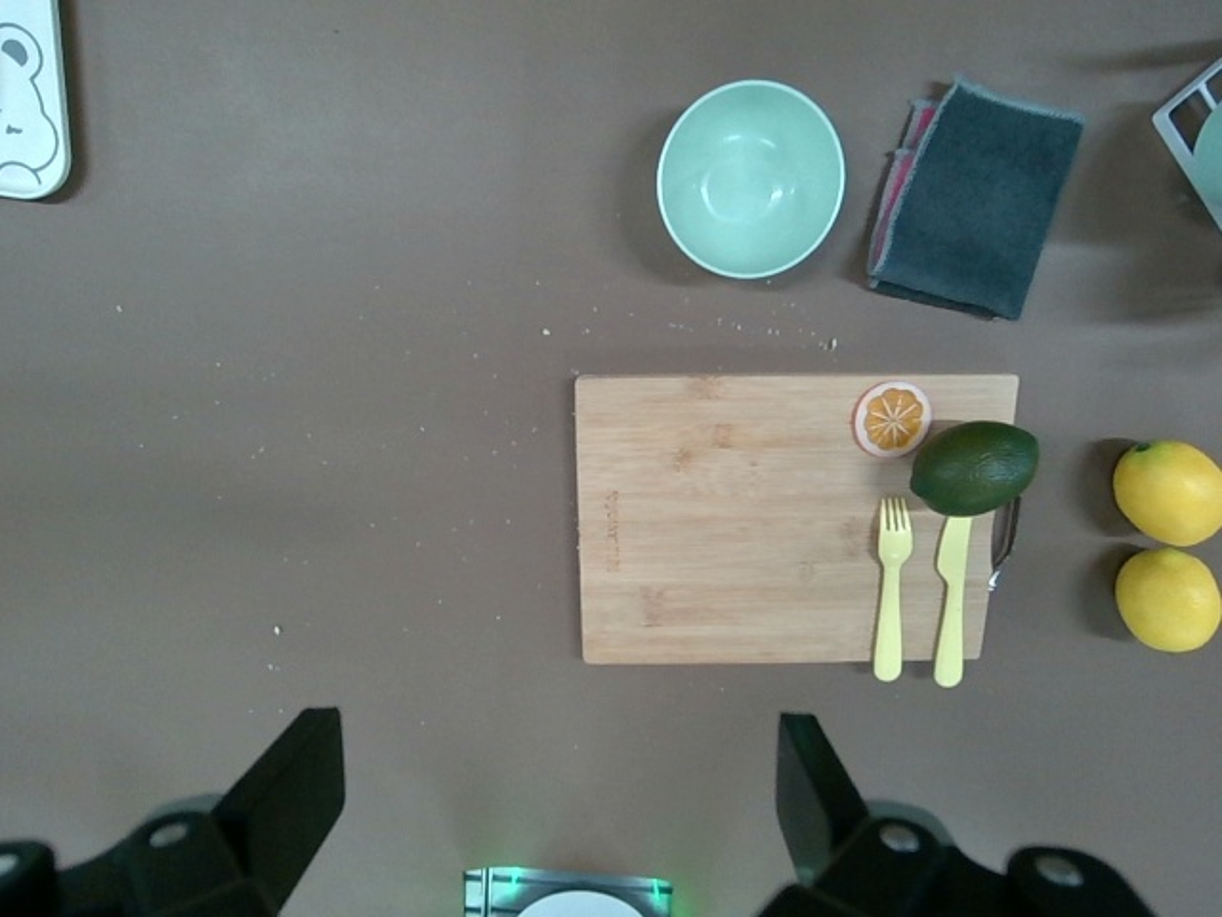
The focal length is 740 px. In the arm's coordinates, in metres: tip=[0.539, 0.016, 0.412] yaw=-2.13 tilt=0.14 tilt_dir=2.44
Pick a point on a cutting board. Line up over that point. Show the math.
Cutting board: at (728, 488)
Going straight down, the gripper lands at: (605, 408)
Error right in the image ~ 0.092 m
Error up in the image ~ -0.063 m
Image right, in the arm's axes = (cos(yaw), sin(yaw)) = (cos(-2.13), sin(-2.13)) = (-0.531, -0.848)
Image up, in the arm's axes = (-sin(yaw), cos(yaw)) = (0.848, -0.531)
Move = error right * image right + error up * image up = 0.092 * (-0.531, -0.848) + (-0.063) * (0.848, -0.531) = (-0.102, -0.045) m
Target = tip + move = (0.539, 0.016) + (-0.102, -0.045) = (0.437, -0.029) m
Length of the move = sqrt((-0.102)**2 + (-0.045)**2) = 0.111 m
Lined up already (within 0.02 m)? 0.111 >= 0.02, so no
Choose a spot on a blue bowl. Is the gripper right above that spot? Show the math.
Blue bowl: at (753, 157)
Going straight down, the gripper lands at: (605, 408)
Error right in the image ~ 0.104 m
Error up in the image ~ 0.173 m
Image right, in the arm's axes = (cos(yaw), sin(yaw)) = (cos(-2.13), sin(-2.13)) = (-0.531, -0.848)
Image up, in the arm's axes = (-sin(yaw), cos(yaw)) = (0.848, -0.531)
Move = error right * image right + error up * image up = 0.104 * (-0.531, -0.848) + 0.173 * (0.848, -0.531) = (0.091, -0.180) m
Target = tip + move = (0.539, 0.016) + (0.091, -0.180) = (0.630, -0.164) m
Length of the move = sqrt(0.091**2 + (-0.180)**2) = 0.202 m
Lined up (within 0.02 m)? 0.202 >= 0.02, so no
